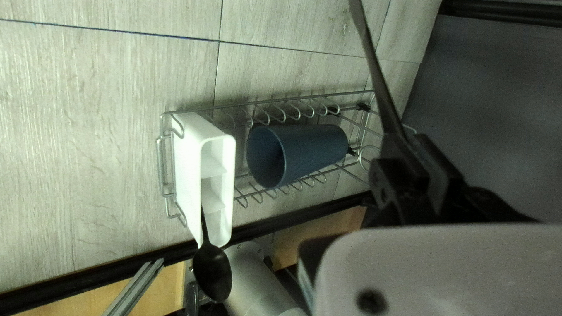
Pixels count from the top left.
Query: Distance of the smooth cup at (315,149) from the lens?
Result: I'd estimate 455 millimeters.
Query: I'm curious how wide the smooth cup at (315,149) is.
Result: Roughly 78 millimeters.
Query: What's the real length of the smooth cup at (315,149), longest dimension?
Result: Probably 158 millimeters.
